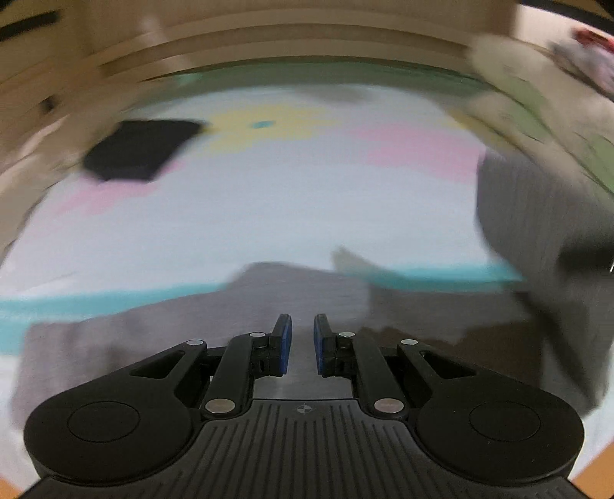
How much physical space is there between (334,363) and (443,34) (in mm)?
1293

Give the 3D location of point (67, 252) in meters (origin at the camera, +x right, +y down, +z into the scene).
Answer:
(-0.379, -0.006, 0.348)

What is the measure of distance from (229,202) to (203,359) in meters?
0.340

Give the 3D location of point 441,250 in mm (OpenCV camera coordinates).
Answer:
(170, -7, 322)

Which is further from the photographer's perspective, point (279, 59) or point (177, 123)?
point (279, 59)

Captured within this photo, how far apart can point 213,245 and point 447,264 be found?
0.928 feet

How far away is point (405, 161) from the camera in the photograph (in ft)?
1.508

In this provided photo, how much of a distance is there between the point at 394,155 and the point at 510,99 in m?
0.397

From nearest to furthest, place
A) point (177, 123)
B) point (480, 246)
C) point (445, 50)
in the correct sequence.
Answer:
point (480, 246) → point (177, 123) → point (445, 50)

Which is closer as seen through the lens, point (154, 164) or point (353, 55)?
point (154, 164)

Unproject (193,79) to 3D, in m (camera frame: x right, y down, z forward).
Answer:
(-0.440, -0.713, 0.938)

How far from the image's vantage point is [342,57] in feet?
3.108

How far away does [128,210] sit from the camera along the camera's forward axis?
1.327 feet

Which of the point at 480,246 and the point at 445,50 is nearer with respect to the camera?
the point at 480,246

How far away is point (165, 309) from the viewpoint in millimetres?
259

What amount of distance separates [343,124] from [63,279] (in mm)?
593

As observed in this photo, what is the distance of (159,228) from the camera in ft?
1.216

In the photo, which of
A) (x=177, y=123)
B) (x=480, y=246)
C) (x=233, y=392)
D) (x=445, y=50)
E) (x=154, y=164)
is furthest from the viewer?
(x=445, y=50)

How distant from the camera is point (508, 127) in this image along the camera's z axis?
507 mm

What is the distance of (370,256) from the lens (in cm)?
31.8

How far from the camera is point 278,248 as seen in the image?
0.334 metres

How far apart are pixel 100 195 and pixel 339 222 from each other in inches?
17.72

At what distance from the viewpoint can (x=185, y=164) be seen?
0.481 metres
